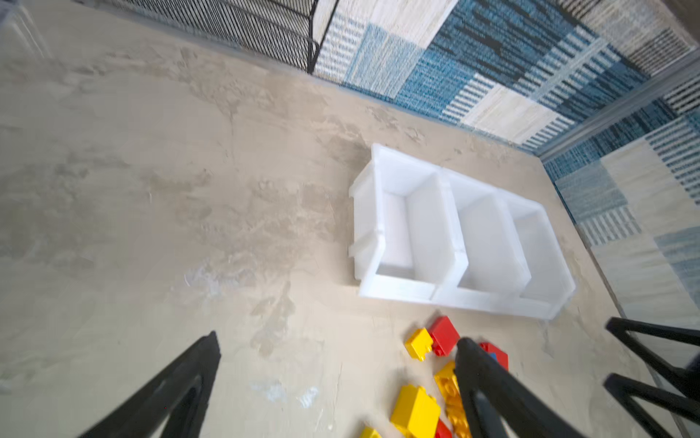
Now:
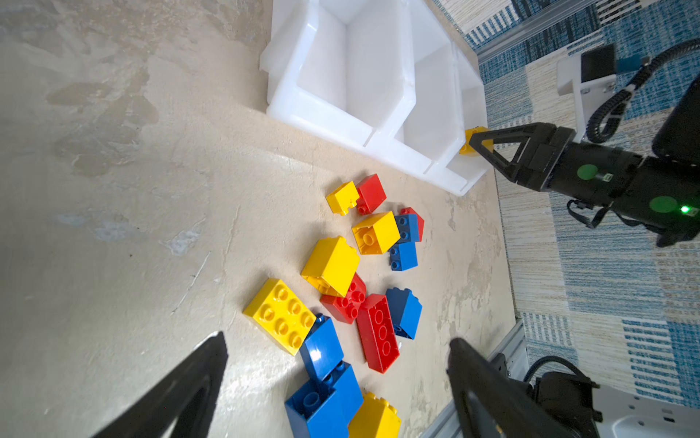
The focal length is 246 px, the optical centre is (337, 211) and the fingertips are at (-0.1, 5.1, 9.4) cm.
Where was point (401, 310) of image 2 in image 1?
out of view
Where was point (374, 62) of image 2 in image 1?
[429, 230]
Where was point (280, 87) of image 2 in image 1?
[366, 277]
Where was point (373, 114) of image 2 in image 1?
[434, 271]
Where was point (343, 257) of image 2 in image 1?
[424, 409]
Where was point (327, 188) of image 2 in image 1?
[404, 335]
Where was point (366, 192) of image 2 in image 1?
[438, 336]
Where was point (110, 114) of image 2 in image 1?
[274, 314]
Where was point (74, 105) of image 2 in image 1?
[259, 314]
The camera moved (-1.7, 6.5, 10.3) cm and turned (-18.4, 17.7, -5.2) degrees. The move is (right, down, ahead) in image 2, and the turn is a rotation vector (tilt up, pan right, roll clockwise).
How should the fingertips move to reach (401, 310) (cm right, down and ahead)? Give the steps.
In image 1: out of view, so can't triangulate
Depth by eye ≈ 27.4 cm
Right of the camera ≈ 7.2 cm
Down from the camera ≈ 10.4 cm
From the fingertips = (right, down, depth) − fingertips = (7.2, 10.4, 27.4) − (-0.1, 5.1, 9.4) = (7.3, 5.3, 18.0) cm
If I closed now, would that point be between the fingertips? no
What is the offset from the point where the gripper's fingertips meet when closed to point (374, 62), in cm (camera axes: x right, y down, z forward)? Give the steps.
In image 1: (429, 230)
Lens distortion: small, but non-square pixels can throw off triangulation
Depth by eye ≈ 26.6 cm
Right of the camera ≈ 4.1 cm
Down from the camera ≈ -15.0 cm
From the fingertips = (right, down, depth) − fingertips = (4.1, -15.0, 26.6) − (-0.1, 5.1, 9.4) = (4.2, -20.1, 17.2) cm
If I closed now, would that point be between the fingertips? no
